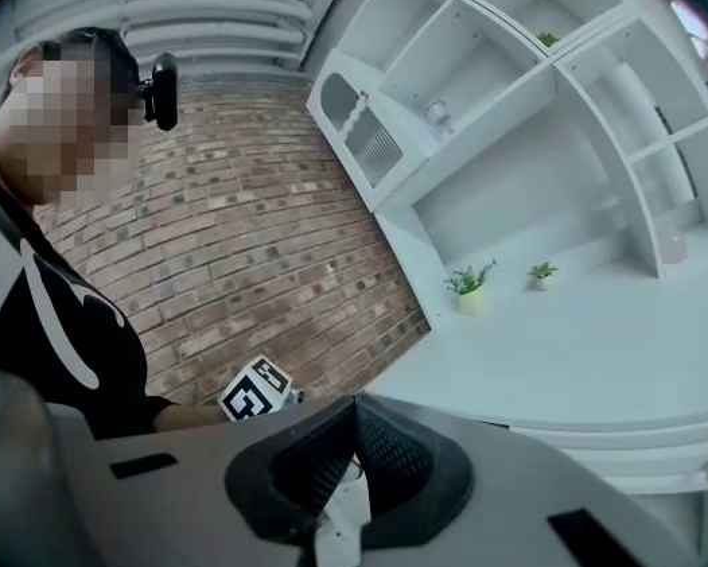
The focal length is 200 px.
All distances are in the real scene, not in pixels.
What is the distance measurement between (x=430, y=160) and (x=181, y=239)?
0.785 meters

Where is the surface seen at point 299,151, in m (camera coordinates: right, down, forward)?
(-0.252, -0.616, 0.849)

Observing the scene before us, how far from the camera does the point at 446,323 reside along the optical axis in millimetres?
727

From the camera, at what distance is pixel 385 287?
0.853 meters

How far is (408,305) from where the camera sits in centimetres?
89.2

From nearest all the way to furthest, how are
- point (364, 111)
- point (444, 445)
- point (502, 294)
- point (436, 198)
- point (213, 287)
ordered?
point (444, 445)
point (213, 287)
point (364, 111)
point (502, 294)
point (436, 198)

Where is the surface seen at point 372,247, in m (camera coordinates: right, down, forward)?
(0.079, -0.160, 0.884)

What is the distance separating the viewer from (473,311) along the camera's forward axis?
676 mm

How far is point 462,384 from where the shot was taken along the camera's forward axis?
35.0cm

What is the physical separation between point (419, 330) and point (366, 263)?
384 millimetres

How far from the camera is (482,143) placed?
52.3cm

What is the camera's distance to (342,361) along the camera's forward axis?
2.181ft

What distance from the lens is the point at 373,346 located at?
0.742 m

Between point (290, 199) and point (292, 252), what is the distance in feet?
0.750

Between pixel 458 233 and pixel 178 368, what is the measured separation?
1.101 metres

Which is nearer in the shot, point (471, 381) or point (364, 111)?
point (471, 381)

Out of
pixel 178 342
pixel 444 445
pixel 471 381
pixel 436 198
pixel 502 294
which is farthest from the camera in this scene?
pixel 436 198

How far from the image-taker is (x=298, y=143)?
2.825ft

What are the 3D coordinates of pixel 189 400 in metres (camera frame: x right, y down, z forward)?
(-0.445, 0.308, 0.409)

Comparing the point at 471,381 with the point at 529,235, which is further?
the point at 529,235

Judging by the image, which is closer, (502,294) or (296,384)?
(296,384)

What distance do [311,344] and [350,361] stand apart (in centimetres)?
15.5

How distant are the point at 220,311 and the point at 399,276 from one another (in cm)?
71.5
